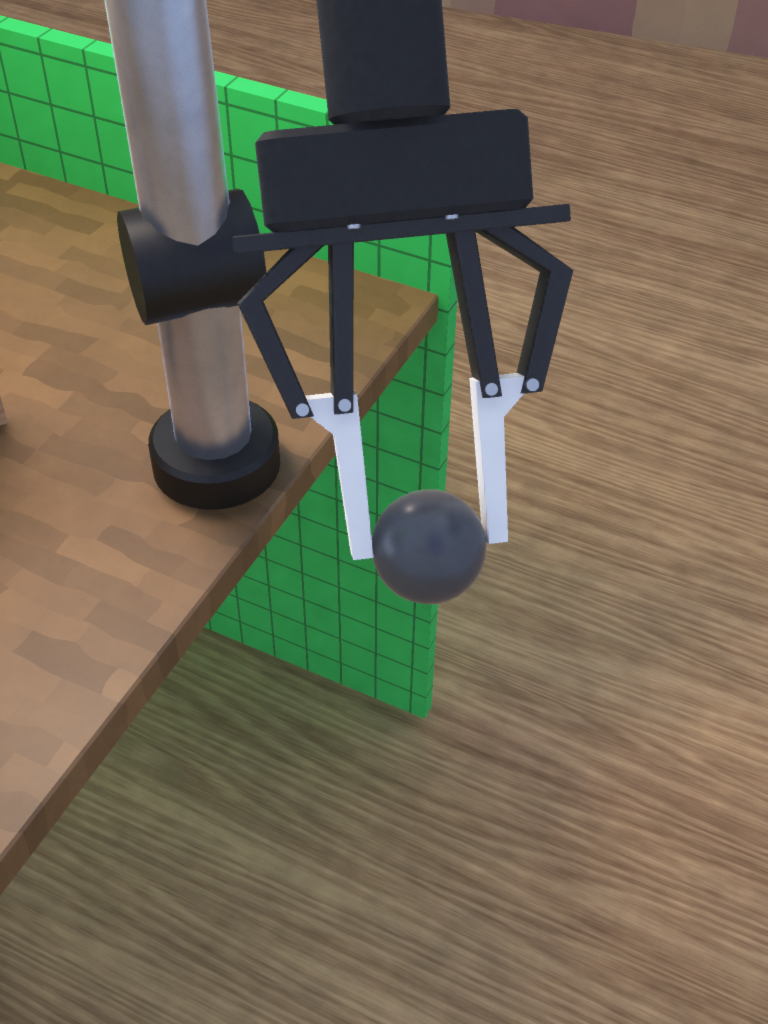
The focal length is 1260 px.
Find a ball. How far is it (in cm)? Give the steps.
Location: (429, 546)
Edge pixels: (429, 489), (429, 603)
Size in pixels = 603 − 489 = 114 px
Actual size ≈ 4.1 cm
Depth = focal length × actual size ÷ size in pixels = 1260 × 4.1 ÷ 114 = 45.3 cm
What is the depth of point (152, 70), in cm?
70.6
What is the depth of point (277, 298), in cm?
109.9
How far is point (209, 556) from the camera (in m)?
0.890
